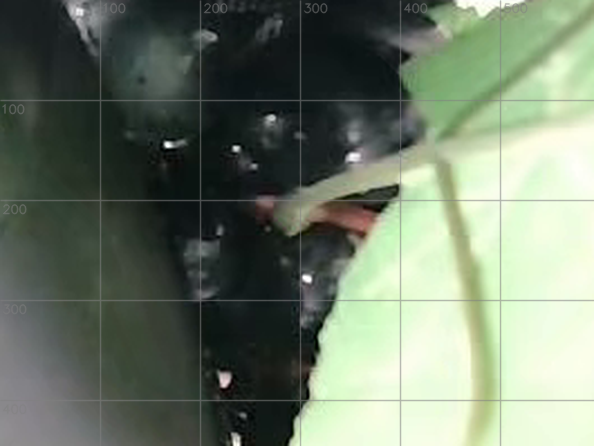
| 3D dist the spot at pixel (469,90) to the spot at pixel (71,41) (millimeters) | 38 |
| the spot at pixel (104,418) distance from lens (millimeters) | 64 |
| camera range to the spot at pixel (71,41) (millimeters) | 60 |
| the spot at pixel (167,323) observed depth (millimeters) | 70 |
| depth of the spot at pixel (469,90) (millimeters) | 66 |
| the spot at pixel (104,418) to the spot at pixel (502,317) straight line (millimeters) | 38 |
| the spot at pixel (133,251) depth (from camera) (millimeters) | 65 |
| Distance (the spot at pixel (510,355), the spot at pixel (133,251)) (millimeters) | 35 |
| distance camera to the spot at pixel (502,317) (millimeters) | 58 |
